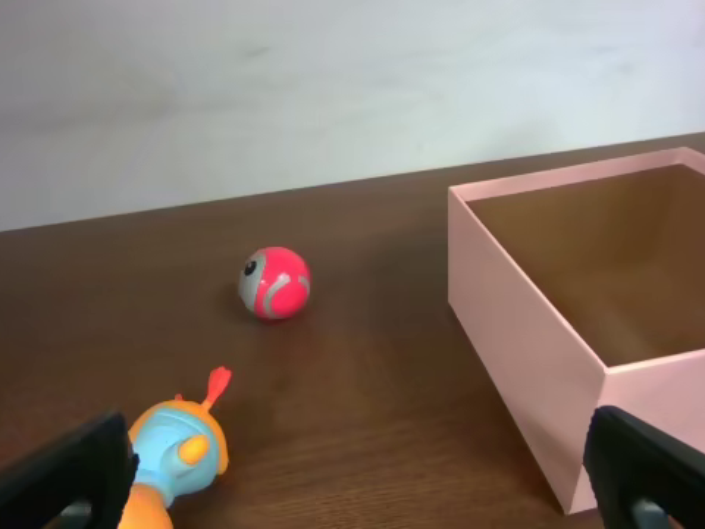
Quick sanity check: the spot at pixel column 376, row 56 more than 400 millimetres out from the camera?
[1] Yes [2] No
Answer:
[1]
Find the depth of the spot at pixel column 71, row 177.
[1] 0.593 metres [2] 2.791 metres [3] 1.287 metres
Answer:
[1]
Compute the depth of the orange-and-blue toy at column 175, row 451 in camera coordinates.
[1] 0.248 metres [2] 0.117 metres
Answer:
[1]
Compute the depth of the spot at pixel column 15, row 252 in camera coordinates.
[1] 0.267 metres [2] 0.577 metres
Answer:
[2]
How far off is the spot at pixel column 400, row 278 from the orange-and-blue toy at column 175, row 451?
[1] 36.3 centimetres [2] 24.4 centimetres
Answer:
[2]
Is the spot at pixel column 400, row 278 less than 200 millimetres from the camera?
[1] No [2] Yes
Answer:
[1]
